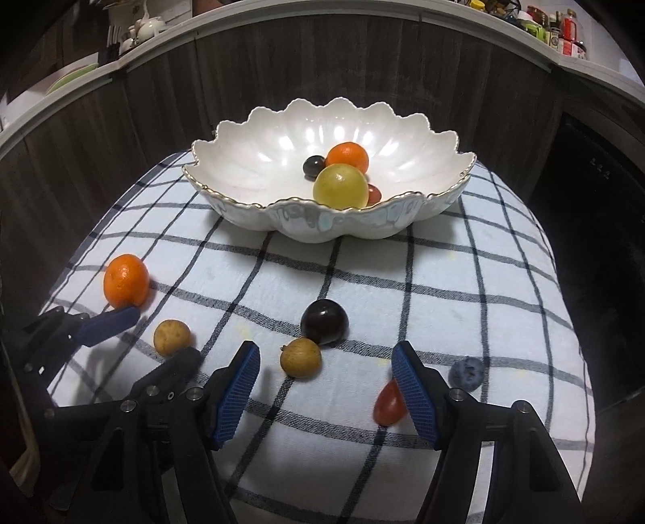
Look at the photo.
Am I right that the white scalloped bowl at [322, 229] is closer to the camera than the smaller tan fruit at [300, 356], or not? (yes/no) no
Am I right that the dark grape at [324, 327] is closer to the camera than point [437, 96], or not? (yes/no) yes
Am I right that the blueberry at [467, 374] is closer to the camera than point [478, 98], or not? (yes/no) yes
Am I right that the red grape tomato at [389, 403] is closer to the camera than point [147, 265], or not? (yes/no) yes
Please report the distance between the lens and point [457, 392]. ~7.0 cm
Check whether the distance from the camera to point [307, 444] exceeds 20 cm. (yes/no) no
